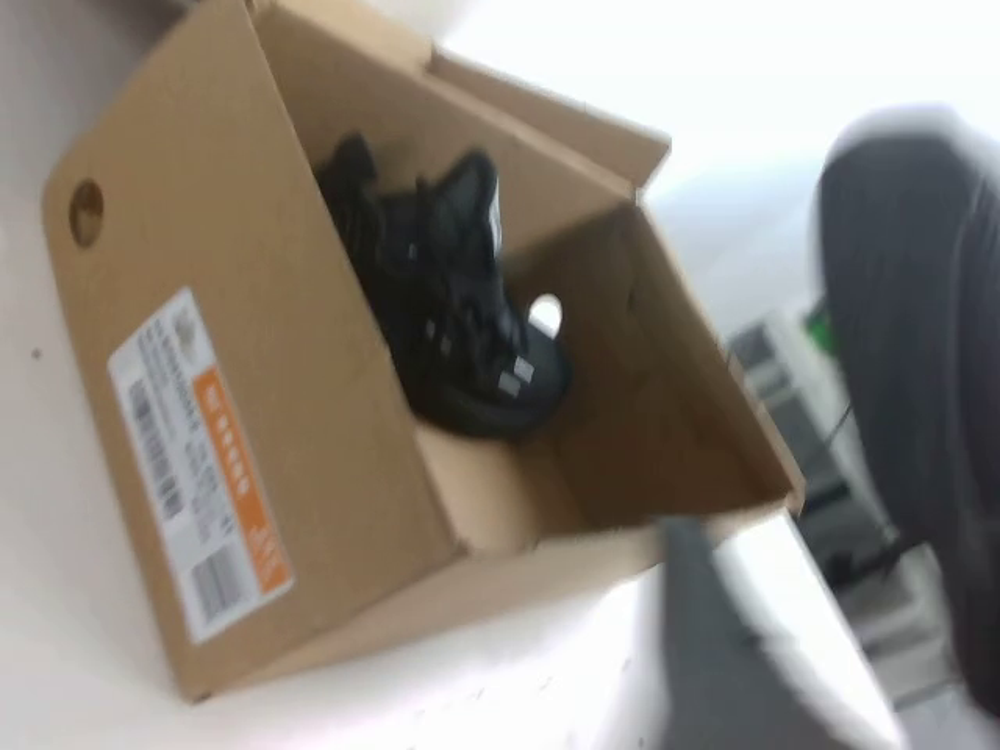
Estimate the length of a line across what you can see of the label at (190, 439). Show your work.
Actual size ≈ 10.6 cm
Edges: (153, 317), (244, 615)
Size in the image = √((244 − 153)² + (615 − 317)²) = 312 px
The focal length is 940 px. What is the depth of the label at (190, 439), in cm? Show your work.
Depth = focal length × actual size / size in the image = 940 × 10.6 / 312 = 31.9 cm
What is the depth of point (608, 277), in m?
0.576
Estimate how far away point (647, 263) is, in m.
0.563
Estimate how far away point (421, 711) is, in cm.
39.0
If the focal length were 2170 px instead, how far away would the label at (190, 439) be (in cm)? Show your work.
Depth = focal length × actual size / size in the image = 2170 × 10.6 / 312 = 73.7 cm
